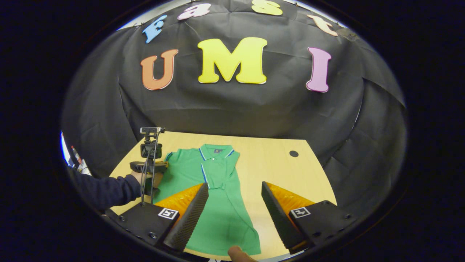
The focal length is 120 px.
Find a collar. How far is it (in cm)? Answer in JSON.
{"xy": [226, 147], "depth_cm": 62.4}
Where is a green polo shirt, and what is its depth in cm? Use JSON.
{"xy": [201, 165], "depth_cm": 50.7}
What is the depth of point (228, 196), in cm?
36.3
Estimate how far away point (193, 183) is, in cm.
39.8
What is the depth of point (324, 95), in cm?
50.2
